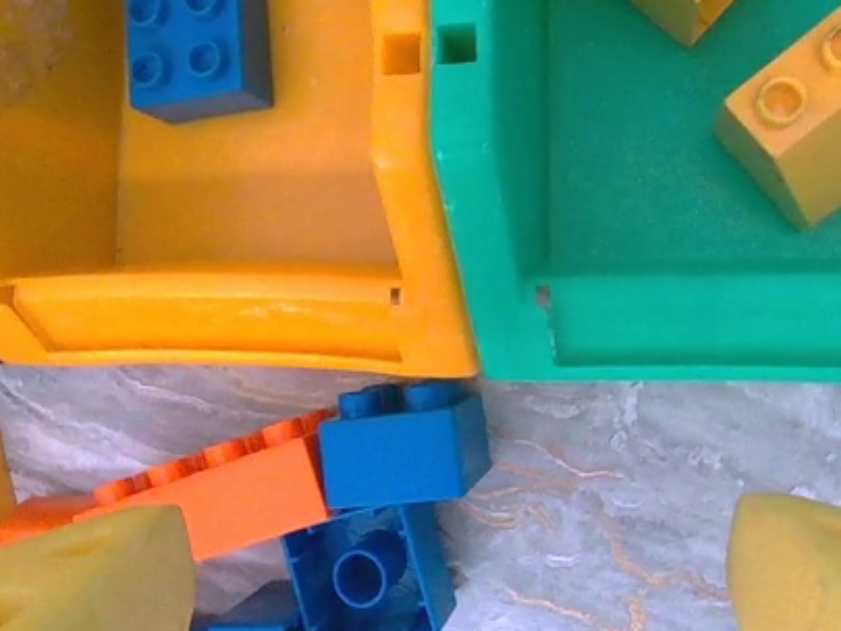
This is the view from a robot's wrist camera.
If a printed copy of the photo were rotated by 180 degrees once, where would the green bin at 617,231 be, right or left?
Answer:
left
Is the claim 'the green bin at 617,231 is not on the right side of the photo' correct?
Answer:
no
